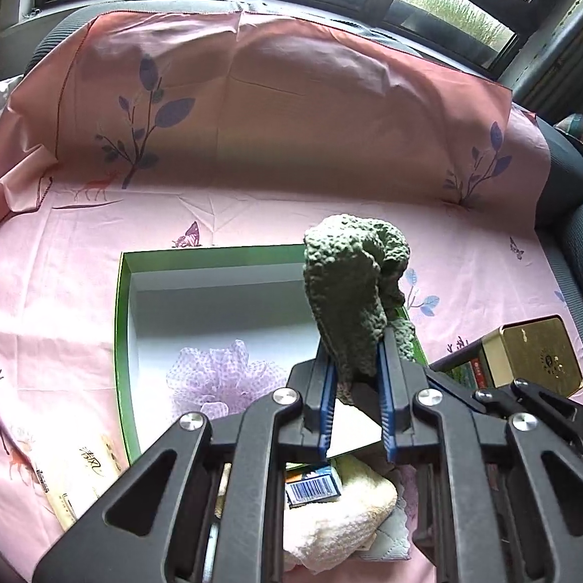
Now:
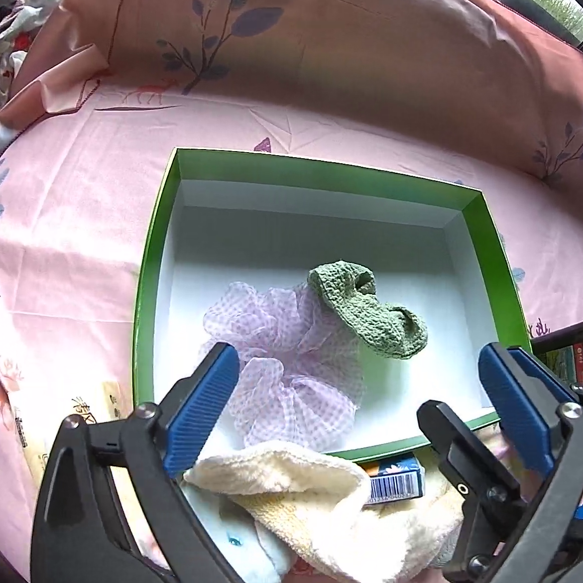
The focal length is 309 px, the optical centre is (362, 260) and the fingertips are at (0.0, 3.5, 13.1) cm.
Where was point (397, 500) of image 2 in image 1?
[320, 498]
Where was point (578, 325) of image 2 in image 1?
[473, 343]
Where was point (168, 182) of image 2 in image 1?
[122, 280]
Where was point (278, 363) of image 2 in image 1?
[223, 404]
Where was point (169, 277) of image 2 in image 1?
[135, 350]
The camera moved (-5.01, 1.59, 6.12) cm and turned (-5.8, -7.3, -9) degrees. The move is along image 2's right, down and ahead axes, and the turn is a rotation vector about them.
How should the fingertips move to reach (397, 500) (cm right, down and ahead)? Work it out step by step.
Match in image 1: (320, 498)
Lens distortion: too large to triangulate
Depth by eye ≈ 13.2 cm
Right of the camera ≈ 1.9 cm
Down from the camera ≈ 13.2 cm
From the fingertips = (right, down, depth) - fingertips = (1.9, 13.2, 13.2) - (0.0, 3.5, 13.1) = (1.9, 9.7, 0.1) cm
Between the fingers? no
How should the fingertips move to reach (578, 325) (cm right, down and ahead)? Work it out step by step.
Match in image 1: (473, 343)
Lens distortion: too large to triangulate
Depth by eye ≈ 20.8 cm
Right of the camera ≈ 18.1 cm
Down from the camera ≈ 5.4 cm
From the fingertips = (right, down, depth) - fingertips = (18.1, 5.4, 20.8) - (0.0, 3.5, 13.1) = (18.1, 1.9, 7.7) cm
Between the fingers? no
